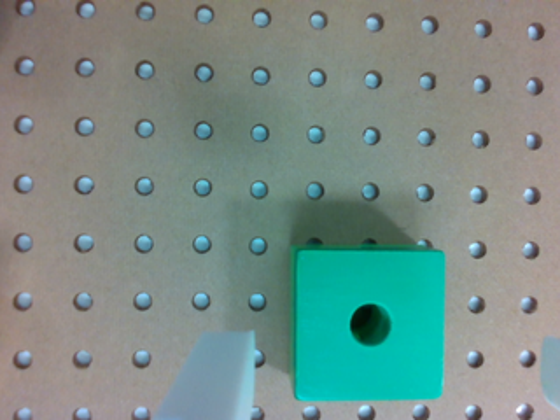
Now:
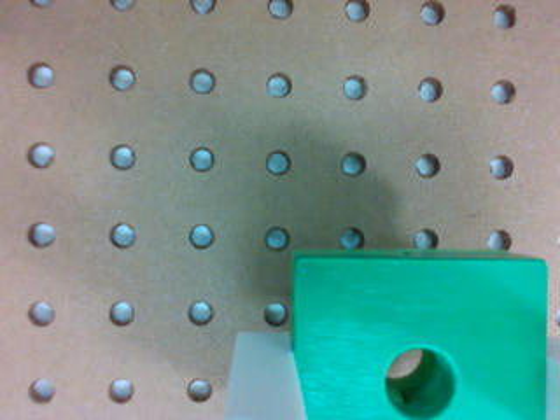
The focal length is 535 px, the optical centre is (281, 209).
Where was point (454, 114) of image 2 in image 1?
[389, 153]
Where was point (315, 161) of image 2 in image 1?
[287, 188]
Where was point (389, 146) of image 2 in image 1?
[341, 177]
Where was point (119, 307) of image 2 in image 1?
[141, 296]
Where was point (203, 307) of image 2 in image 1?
[203, 296]
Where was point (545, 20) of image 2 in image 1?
[458, 83]
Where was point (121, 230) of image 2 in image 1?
[142, 239]
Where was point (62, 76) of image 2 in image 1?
[99, 126]
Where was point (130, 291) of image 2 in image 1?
[149, 284]
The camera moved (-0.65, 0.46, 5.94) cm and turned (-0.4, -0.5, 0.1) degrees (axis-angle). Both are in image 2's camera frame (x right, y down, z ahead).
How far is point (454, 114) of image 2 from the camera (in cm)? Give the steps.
In image 1: (389, 153)
Lens distortion: small
With the camera's turn undone = (389, 153) rotated by (0.4, 0.5, -0.1) degrees = (394, 149)
Shift in x = 394 − 454 = -60 px
Pixels from centre = 394 − 281 = 113 px
Depth = (focal length × move right − pixels from centre × move ahead) ÷ shift = (535 × (-0.65) − 113 × 5.94) ÷ (-60) = (-347.75 − 671.22) ÷ (-60) = -1018.97 ÷ (-60) = 17.0 cm
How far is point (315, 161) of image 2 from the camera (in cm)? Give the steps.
In image 1: (287, 188)
Lens distortion: small
With the camera's turn undone = (287, 188) rotated by (0.4, 0.5, -0.1) degrees = (292, 184)
Shift in x = 292 − 315 = -23 px
Pixels from centre = 292 − 281 = 11 px
Depth = (focal length × move right − pixels from centre × move ahead) ÷ shift = (535 × (-0.65) − 11 × 5.94) ÷ (-23) = (-347.75 − 65.34) ÷ (-23) = -413.09 ÷ (-23) = 18.0 cm
